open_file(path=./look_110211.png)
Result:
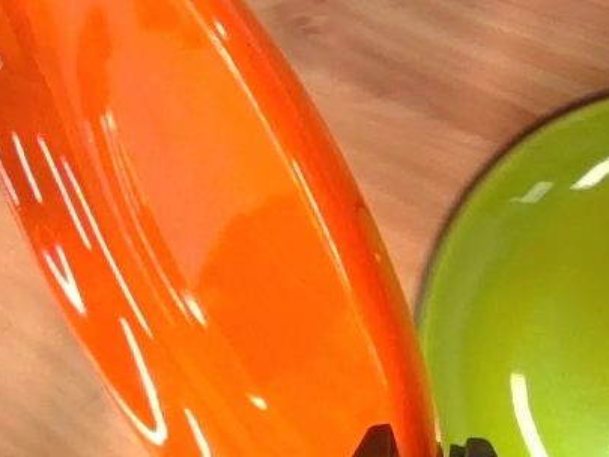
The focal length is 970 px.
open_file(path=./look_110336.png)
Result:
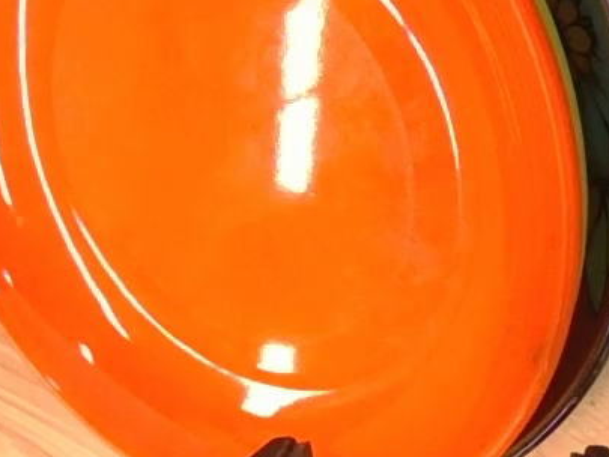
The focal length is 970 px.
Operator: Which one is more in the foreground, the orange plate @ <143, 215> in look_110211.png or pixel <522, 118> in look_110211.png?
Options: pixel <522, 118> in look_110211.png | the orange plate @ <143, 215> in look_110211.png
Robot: the orange plate @ <143, 215> in look_110211.png
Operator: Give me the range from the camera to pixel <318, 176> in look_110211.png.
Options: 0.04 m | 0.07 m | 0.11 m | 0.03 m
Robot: 0.11 m
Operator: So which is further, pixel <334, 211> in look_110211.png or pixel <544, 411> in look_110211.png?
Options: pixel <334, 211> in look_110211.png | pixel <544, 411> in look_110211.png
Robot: pixel <544, 411> in look_110211.png
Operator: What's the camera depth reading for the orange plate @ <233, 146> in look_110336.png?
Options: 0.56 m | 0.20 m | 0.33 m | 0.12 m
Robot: 0.20 m
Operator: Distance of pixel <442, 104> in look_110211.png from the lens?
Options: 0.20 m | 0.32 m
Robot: 0.32 m
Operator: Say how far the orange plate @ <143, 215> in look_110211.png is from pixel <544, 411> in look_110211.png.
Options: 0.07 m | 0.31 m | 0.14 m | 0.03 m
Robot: 0.14 m
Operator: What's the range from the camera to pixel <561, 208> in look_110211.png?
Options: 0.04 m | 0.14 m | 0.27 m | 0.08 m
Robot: 0.27 m
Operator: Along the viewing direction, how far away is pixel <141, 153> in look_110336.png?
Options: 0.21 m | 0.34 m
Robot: 0.21 m
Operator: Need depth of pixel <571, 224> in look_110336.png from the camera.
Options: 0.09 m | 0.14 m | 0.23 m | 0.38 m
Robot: 0.14 m
